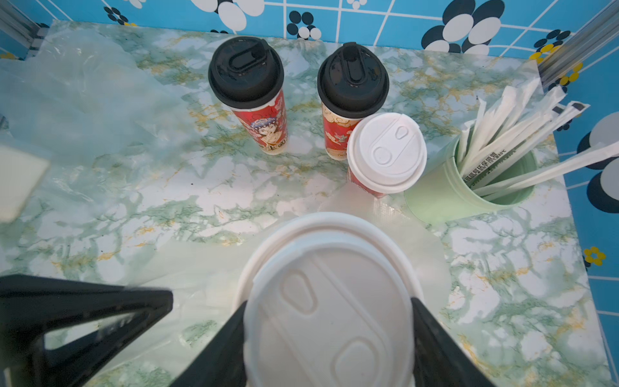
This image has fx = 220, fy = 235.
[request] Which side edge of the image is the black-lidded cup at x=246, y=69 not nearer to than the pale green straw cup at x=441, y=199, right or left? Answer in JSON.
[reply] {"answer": "right"}
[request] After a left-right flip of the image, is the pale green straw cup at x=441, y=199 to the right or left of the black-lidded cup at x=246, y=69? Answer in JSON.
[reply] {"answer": "left"}
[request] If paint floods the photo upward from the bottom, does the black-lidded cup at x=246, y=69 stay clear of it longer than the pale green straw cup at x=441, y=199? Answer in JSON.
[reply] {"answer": "yes"}
